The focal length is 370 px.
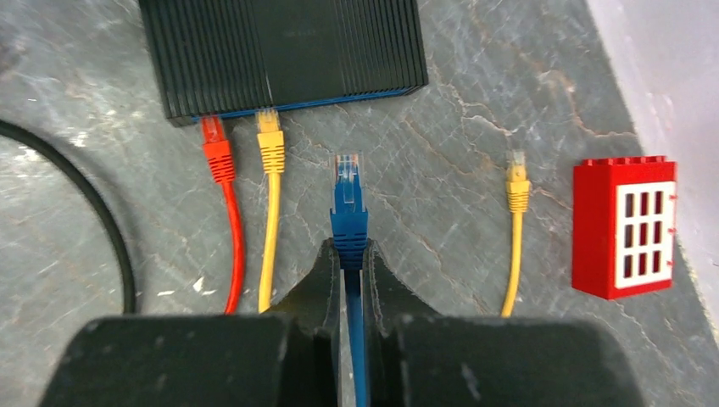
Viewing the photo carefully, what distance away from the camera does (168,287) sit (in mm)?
201

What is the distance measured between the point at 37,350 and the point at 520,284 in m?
0.298

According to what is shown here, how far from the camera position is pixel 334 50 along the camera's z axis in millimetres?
191

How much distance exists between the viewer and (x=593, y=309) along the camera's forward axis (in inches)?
11.70

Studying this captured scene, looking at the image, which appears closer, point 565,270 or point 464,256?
point 464,256

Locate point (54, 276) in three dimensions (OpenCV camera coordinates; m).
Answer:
(-0.154, 0.037, 0.185)

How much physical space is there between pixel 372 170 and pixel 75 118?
6.29 inches

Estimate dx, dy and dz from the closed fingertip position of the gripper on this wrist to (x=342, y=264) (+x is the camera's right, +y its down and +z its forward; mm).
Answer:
(-4, 1, -38)

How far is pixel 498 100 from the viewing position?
0.254 metres

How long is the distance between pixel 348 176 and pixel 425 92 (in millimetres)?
140

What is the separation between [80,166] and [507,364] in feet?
0.718

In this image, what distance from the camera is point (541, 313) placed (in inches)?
11.06

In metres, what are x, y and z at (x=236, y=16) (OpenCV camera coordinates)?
(-0.058, -0.091, 0.176)

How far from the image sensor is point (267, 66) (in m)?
0.182

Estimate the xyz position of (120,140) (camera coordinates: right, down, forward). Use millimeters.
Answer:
(-123, -34, 188)

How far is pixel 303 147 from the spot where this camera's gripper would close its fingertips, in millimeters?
90

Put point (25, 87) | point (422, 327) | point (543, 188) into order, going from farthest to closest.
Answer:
point (543, 188) → point (25, 87) → point (422, 327)

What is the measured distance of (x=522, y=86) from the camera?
259 millimetres

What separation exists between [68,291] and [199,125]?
0.357 ft

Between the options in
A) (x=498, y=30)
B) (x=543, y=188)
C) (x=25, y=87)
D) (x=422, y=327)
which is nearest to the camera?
(x=422, y=327)

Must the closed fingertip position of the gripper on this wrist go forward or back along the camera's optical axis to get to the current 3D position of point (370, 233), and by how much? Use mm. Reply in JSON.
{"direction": "forward", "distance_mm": 84}

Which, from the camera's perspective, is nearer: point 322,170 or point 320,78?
point 320,78

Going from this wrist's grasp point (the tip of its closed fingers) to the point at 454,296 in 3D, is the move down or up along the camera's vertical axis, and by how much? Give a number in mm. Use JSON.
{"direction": "down", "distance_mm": 47}

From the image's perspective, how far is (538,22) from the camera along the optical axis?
0.259 metres

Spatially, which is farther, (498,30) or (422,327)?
(498,30)

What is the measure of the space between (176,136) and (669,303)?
0.416 metres

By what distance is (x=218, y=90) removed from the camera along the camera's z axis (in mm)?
176
